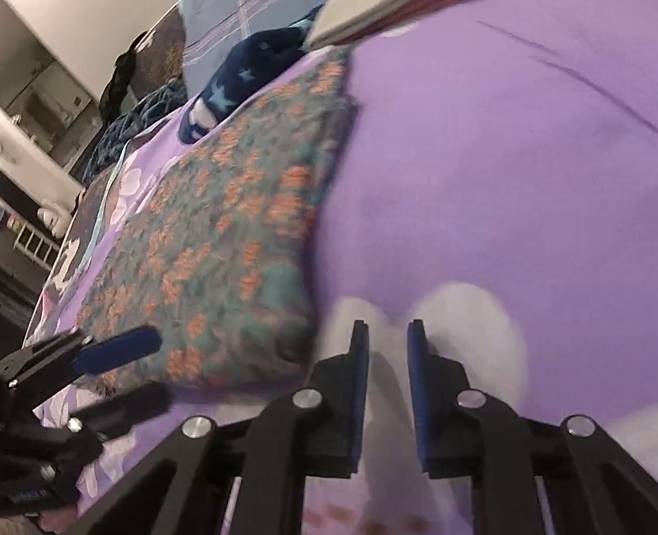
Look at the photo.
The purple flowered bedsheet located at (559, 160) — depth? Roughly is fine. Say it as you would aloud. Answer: ten centimetres
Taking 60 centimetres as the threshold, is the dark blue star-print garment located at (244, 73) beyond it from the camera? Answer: nope
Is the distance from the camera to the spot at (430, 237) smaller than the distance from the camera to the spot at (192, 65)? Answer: yep
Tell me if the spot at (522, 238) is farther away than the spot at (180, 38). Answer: nope
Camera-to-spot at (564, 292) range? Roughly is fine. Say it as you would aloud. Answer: nine centimetres
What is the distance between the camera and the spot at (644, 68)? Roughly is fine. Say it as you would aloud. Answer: eight centimetres
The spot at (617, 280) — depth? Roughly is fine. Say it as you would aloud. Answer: eight centimetres
